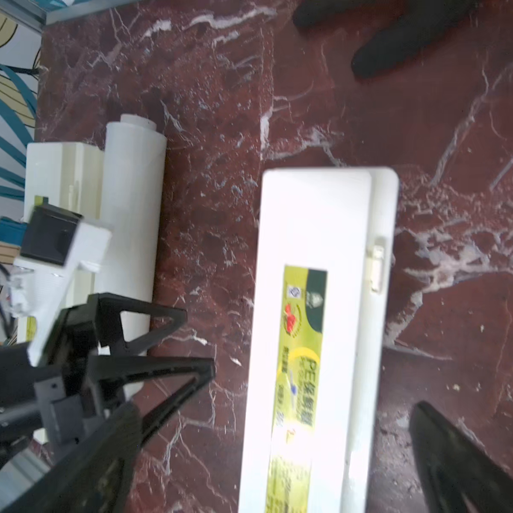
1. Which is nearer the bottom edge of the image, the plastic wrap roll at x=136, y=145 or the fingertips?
The fingertips.
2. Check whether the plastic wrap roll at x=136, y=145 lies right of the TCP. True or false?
False.
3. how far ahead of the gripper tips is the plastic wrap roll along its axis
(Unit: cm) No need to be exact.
28 cm.
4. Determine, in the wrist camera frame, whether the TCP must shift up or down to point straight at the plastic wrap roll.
Up.
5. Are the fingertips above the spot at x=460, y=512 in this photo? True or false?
True.
